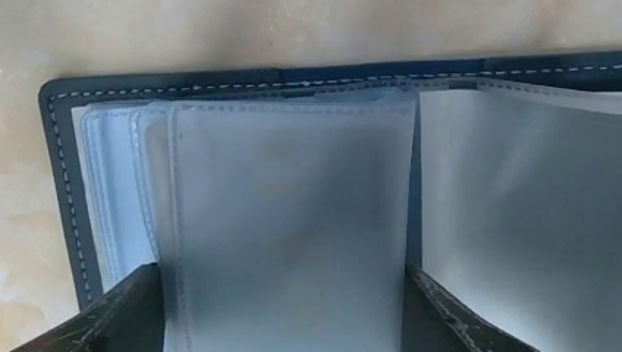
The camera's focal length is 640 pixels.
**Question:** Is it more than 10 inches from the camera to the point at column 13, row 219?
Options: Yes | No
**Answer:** No

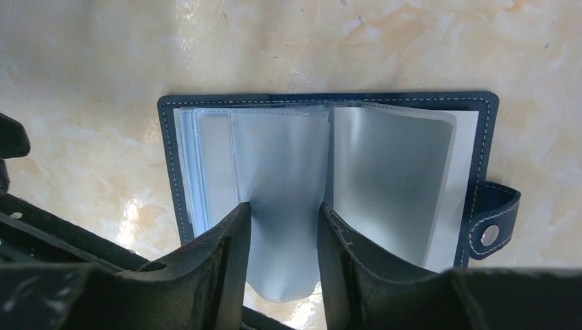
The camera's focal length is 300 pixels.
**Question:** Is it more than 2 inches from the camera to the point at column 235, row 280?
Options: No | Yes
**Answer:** Yes

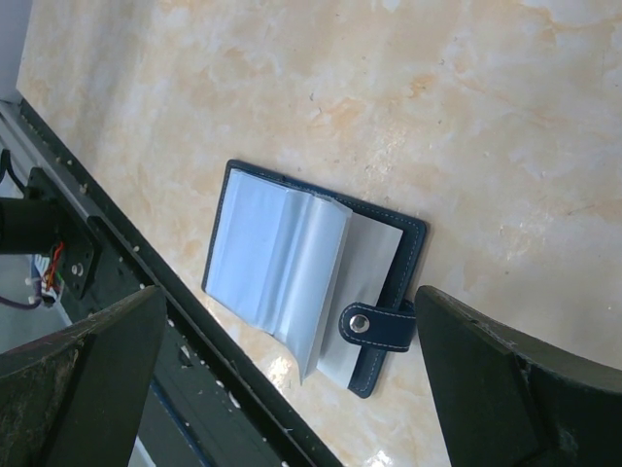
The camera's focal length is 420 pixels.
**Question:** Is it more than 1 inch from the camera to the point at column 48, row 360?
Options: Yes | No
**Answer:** Yes

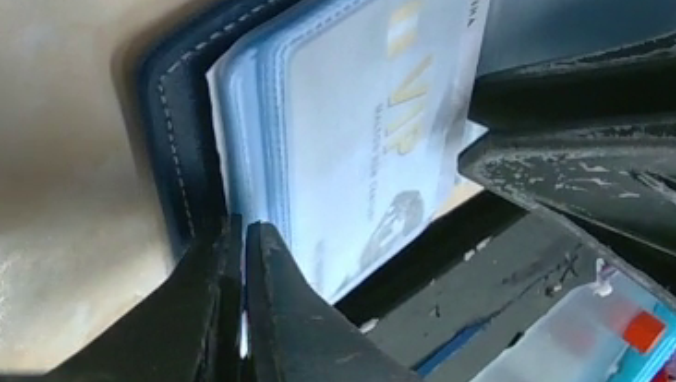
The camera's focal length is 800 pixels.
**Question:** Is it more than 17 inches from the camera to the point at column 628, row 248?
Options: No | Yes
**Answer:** No

